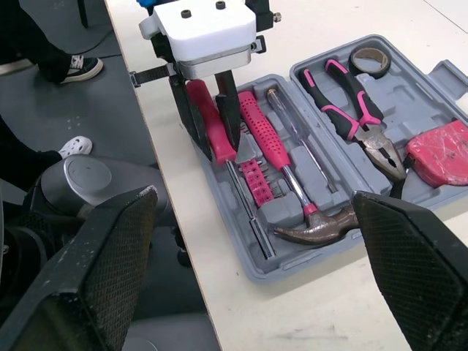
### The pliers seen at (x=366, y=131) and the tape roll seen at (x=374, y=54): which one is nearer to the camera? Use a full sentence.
Between the pliers seen at (x=366, y=131) and the tape roll seen at (x=374, y=54), the one more in the foreground is the pliers.

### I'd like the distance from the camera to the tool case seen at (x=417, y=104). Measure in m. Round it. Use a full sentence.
The tool case seen at (x=417, y=104) sits 0.28 m from the camera.

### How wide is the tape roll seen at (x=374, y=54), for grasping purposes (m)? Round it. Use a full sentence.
For the tape roll seen at (x=374, y=54), the width is 0.04 m.

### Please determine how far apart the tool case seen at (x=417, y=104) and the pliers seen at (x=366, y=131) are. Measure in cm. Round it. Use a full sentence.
The tool case seen at (x=417, y=104) and the pliers seen at (x=366, y=131) are 6 cm apart.

